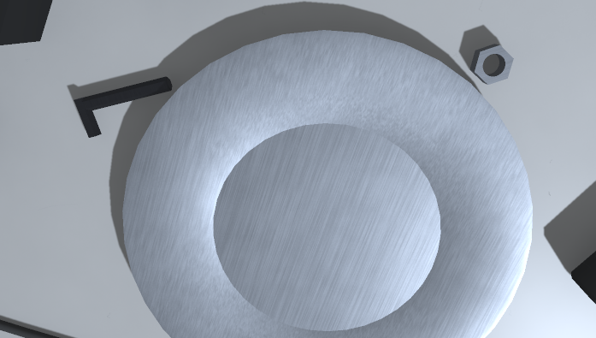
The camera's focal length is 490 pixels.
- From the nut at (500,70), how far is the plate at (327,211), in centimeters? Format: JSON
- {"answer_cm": 13.1}
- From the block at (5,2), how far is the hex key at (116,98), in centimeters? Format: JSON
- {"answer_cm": 7.0}
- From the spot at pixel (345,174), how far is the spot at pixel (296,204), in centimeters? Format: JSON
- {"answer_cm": 3.6}
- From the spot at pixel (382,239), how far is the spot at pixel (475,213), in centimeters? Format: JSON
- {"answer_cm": 5.9}
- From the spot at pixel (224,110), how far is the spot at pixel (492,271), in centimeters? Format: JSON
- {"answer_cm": 19.3}
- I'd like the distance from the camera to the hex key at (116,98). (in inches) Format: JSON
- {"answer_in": 11.4}
